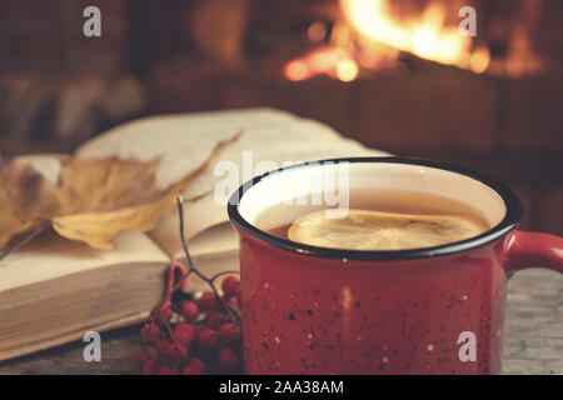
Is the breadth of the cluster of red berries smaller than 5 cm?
Yes
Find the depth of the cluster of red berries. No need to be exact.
36 cm
